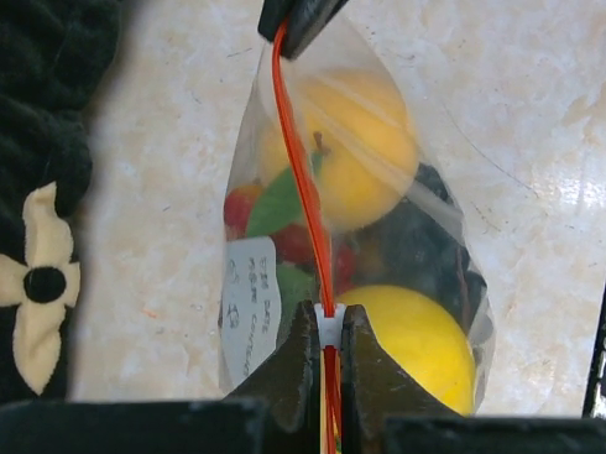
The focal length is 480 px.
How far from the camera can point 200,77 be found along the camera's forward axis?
0.447 m

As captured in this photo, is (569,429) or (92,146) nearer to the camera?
(569,429)

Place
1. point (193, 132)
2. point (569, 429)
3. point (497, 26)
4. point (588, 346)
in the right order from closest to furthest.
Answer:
1. point (569, 429)
2. point (588, 346)
3. point (497, 26)
4. point (193, 132)

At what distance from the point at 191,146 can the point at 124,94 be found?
0.284ft

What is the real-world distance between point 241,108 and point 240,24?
3.18 inches

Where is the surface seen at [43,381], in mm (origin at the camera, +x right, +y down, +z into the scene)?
(-203, 122, 383)

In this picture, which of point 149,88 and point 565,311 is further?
point 149,88

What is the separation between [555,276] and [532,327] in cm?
4.2

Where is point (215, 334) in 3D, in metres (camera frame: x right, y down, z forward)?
(-0.072, 0.090, 0.402)

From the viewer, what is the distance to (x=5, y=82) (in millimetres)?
361

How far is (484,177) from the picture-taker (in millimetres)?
375

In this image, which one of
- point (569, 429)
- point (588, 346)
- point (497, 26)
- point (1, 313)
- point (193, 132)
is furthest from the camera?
point (193, 132)

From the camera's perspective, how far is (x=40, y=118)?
1.252ft

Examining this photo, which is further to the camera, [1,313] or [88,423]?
[1,313]

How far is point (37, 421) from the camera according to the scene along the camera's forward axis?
0.115 feet

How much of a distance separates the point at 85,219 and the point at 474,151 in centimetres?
34.2

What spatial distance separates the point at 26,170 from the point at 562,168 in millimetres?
406

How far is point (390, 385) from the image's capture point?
84 millimetres

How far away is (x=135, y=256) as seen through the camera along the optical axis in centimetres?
43.0

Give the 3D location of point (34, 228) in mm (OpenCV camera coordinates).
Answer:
(-205, 1, 379)

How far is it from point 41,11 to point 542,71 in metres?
0.384

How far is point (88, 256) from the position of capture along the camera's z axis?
44.0cm

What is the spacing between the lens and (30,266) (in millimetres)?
377
